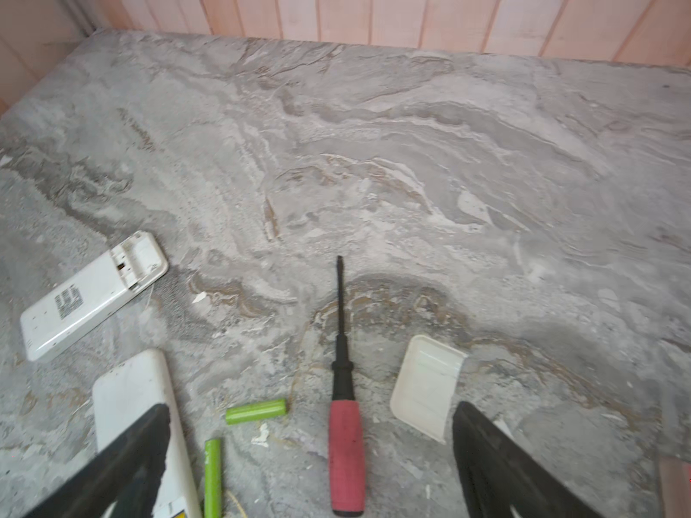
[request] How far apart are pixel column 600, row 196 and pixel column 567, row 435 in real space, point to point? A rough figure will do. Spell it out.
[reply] Seven inches
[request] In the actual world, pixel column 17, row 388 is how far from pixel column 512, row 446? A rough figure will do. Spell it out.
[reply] Fourteen inches
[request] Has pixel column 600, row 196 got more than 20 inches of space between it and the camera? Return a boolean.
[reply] False
